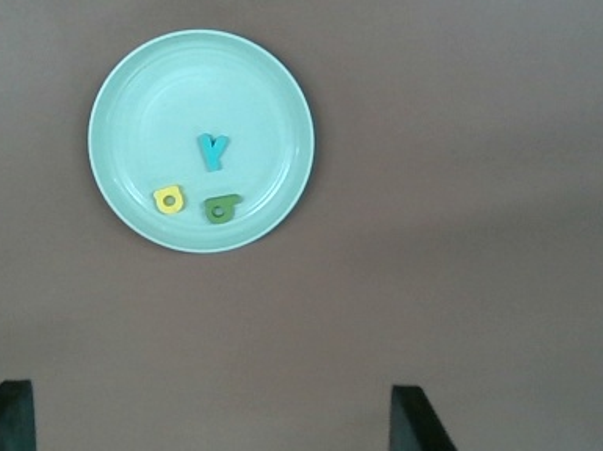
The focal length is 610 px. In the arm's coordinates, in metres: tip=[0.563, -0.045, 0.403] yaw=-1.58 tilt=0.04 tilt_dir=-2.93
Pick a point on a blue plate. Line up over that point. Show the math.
Blue plate: at (199, 132)
Going straight down, the gripper lands at: (237, 174)
Offset right in the image ≈ -0.033 m
Offset up in the image ≈ 0.040 m
Image right, in the arm's axes = (cos(yaw), sin(yaw)) = (cos(-1.58), sin(-1.58)) = (-0.009, -1.000)
Image up, in the arm's axes = (-sin(yaw), cos(yaw)) = (1.000, -0.009)
Move = offset right × image right + offset up × image up = -0.033 × (-0.009, -1.000) + 0.040 × (1.000, -0.009) = (0.040, 0.033) m
Goal = tip + move = (0.563, -0.045) + (0.040, 0.033) = (0.603, -0.012) m
Length of the move = √(0.040² + 0.033²) = 0.052 m
Lined up to begin with (within 0.02 m)? 0.052 ≥ 0.02, so no
